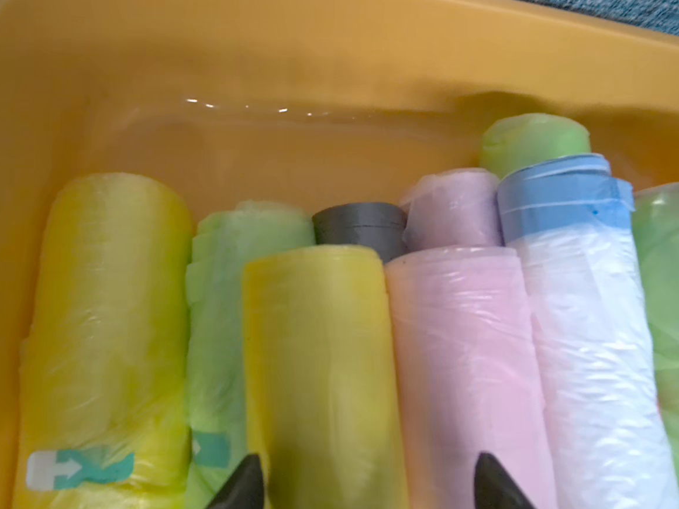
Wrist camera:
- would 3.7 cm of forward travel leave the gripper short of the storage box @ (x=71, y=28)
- yes
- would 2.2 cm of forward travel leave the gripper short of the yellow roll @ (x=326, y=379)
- no
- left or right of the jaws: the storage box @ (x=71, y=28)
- Easy: left.
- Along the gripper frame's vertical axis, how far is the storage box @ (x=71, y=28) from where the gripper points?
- It's 9.0 cm up in the gripper's frame.
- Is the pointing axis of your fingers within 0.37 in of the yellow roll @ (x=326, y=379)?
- no
